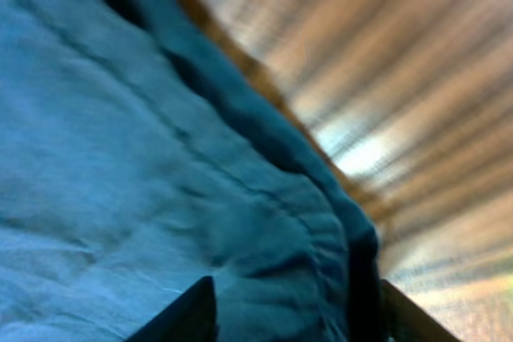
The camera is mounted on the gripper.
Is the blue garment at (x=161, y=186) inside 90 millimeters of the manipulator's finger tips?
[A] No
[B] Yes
B
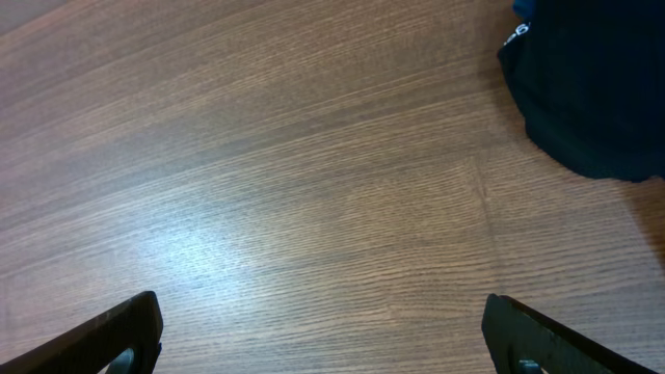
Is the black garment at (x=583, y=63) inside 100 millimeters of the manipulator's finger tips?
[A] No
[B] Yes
A
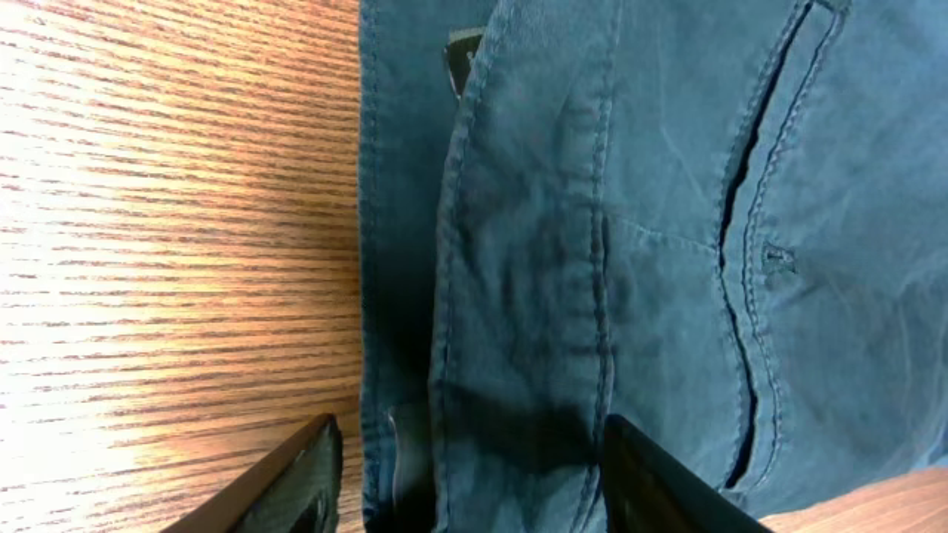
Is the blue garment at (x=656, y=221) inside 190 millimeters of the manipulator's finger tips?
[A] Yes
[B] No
A
